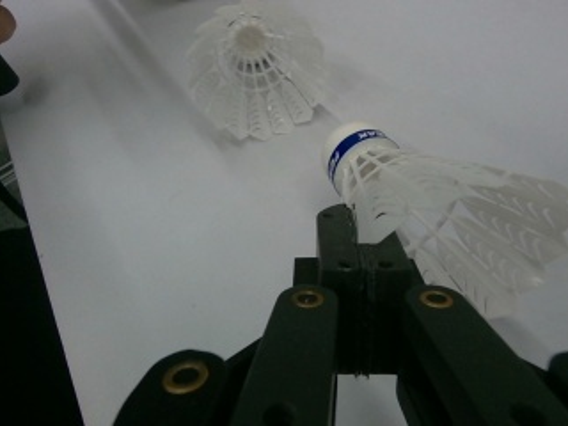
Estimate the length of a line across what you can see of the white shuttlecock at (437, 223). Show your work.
Real span ≈ 6.6 cm
Edge pixels: (340, 193), (552, 259)
Span in pixels = sqrt((552 - 340)^2 + (259 - 193)^2) = 222 px
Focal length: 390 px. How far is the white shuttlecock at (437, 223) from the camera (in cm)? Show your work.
Distance = focal length * real span / span in pixels = 390 * 6.6 / 222 = 11.6 cm
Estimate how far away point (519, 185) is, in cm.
10.9
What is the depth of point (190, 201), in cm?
18.6
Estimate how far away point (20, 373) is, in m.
0.260
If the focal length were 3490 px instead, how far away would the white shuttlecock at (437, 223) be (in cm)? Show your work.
Distance = focal length * real span / span in pixels = 3490 * 6.6 / 222 = 103.8 cm
